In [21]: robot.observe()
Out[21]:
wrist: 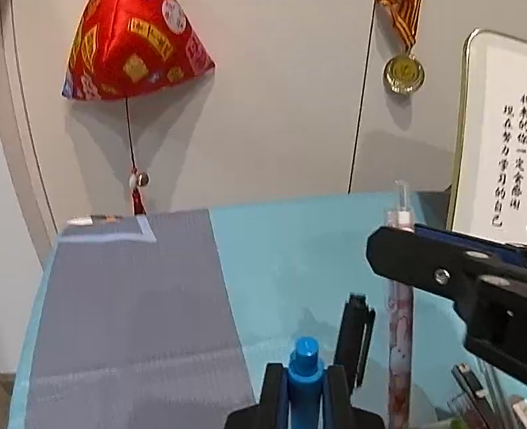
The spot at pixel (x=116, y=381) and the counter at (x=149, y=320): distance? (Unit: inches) 2.4
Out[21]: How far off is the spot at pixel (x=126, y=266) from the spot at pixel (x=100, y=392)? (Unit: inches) 5.4
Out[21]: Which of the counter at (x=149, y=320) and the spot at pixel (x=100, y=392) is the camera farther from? counter at (x=149, y=320)
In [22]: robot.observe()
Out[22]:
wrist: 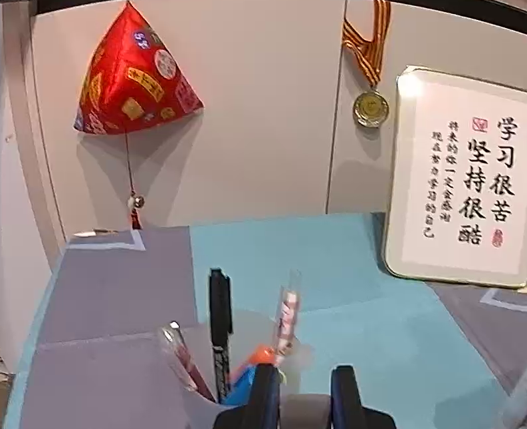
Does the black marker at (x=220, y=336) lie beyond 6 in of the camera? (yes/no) yes
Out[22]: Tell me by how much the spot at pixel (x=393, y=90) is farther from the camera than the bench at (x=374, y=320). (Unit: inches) 11.9
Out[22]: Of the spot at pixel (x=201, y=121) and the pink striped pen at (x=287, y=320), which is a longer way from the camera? spot at pixel (x=201, y=121)
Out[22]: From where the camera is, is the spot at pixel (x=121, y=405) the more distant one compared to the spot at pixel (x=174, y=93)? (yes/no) no
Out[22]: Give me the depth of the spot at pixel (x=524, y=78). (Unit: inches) 27.0
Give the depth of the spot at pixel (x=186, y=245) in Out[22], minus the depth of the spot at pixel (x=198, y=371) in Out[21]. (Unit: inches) 8.8
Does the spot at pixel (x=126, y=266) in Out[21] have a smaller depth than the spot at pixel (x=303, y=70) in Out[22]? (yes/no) yes
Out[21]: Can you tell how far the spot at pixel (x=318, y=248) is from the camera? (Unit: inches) 15.3
